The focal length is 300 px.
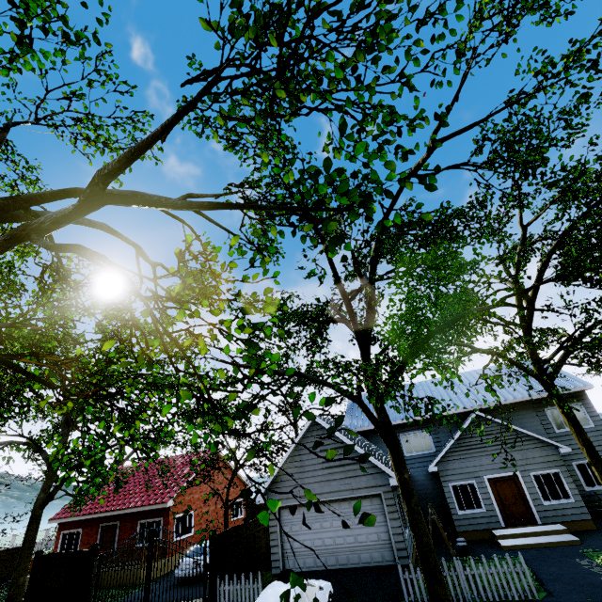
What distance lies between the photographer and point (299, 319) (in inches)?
520

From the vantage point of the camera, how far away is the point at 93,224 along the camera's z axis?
8398mm

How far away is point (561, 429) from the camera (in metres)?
18.2

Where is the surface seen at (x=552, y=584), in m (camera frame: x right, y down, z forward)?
(8.20, 9.25, 9.81)

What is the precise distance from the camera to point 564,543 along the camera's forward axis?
42.0 ft

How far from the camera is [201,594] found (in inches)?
544

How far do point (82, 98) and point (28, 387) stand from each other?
7715 millimetres

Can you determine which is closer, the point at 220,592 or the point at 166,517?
the point at 220,592

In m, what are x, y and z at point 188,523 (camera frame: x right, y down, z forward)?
(-7.88, 15.60, 21.11)

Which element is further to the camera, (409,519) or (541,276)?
(541,276)

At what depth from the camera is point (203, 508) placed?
74.8ft

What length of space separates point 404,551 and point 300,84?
52.0ft

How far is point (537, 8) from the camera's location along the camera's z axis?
6707 mm

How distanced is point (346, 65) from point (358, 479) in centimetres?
1512

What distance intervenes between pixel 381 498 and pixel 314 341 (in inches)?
293

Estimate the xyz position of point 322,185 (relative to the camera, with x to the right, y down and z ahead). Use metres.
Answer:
(0.19, -1.04, 2.72)

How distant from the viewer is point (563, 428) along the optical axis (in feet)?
59.6

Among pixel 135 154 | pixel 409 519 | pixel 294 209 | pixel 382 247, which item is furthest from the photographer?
pixel 409 519

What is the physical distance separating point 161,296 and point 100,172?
1.54m

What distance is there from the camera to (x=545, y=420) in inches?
732

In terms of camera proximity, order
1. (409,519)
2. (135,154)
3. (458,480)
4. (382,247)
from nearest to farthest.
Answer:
(135,154), (382,247), (409,519), (458,480)

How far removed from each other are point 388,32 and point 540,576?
1617 cm

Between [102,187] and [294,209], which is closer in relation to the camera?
[294,209]
